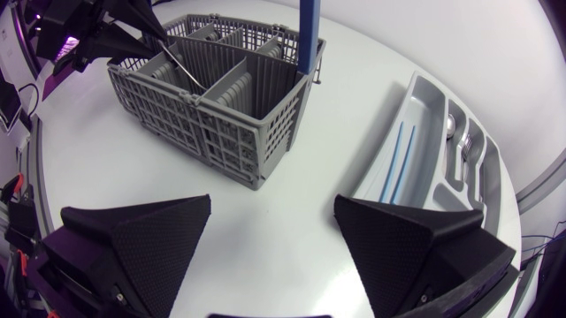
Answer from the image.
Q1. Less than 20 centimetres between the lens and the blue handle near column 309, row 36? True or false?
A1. true

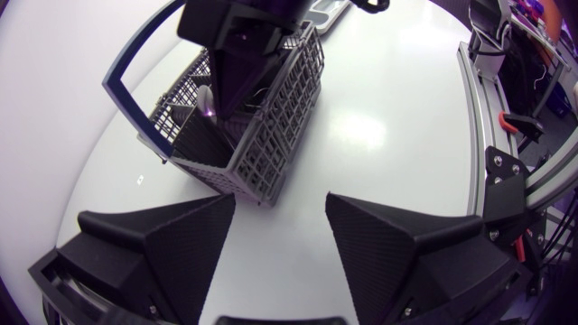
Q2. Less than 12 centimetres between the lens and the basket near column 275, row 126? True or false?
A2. false

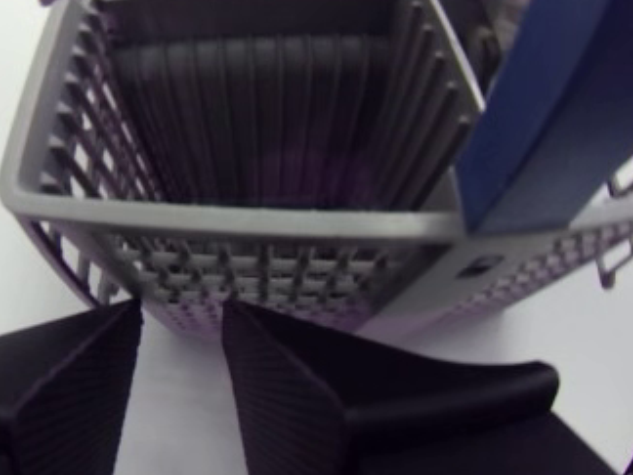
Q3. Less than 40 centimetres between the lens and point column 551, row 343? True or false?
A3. true

